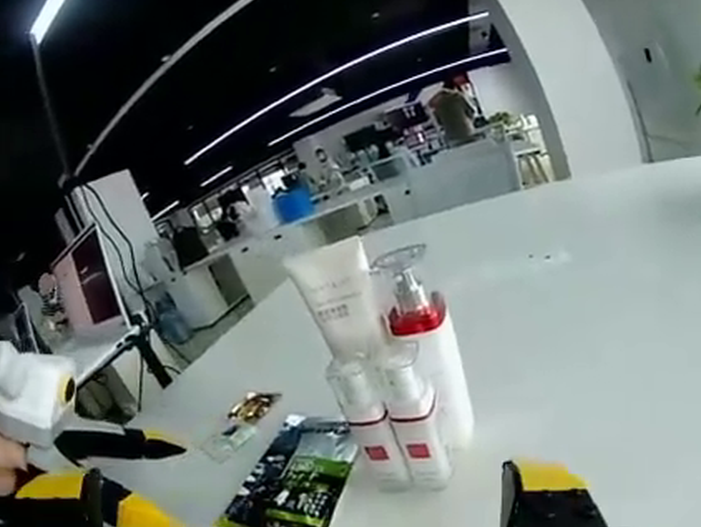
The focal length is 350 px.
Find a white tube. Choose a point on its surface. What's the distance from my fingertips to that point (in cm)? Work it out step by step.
Where the fingertips would meet: pixel (329, 455), depth ~ 12.8 cm
White tube: pixel (333, 280), depth ~ 24.1 cm
Forward = object depth - fingertip depth = 24.1 - 12.8 = 11.3 cm
Right of the fingertips ~ 1.2 cm
Down from the fingertips ~ -7.8 cm
Straight-line distance = sqrt(forward**2 + right**2 + down**2) = sqrt(11.3**2 + 1.2**2 + (-7.8)**2) = 13.8 cm
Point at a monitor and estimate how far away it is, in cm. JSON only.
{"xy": [82, 273], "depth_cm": 69.5}
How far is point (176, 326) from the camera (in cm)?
369.5
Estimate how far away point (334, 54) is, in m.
3.456
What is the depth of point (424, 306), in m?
0.216
